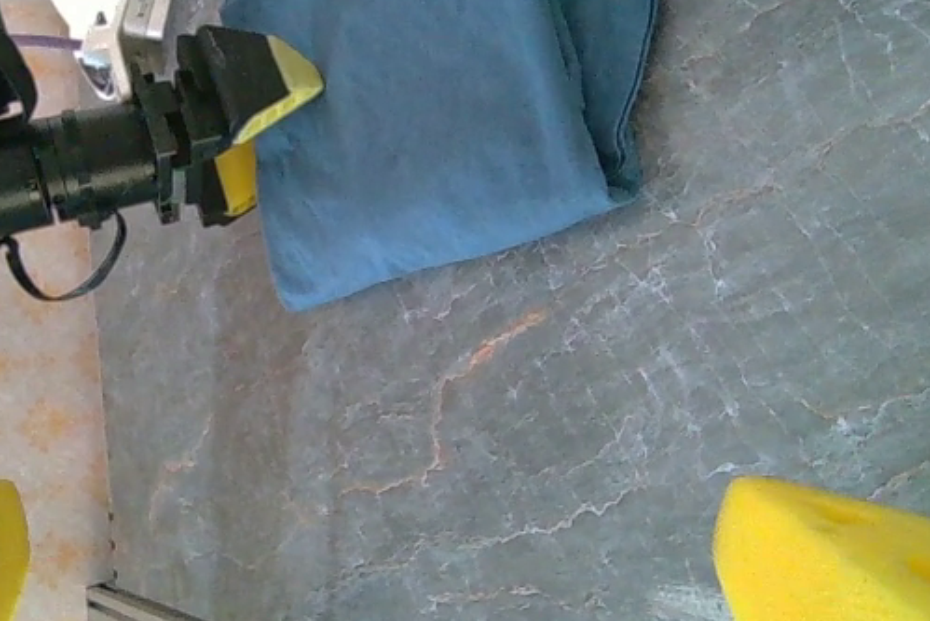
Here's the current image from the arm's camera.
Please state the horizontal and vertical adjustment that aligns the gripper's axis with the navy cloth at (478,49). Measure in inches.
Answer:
1.9 inches right, then 0.3 inches up
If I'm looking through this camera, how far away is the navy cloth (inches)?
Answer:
12.6 inches
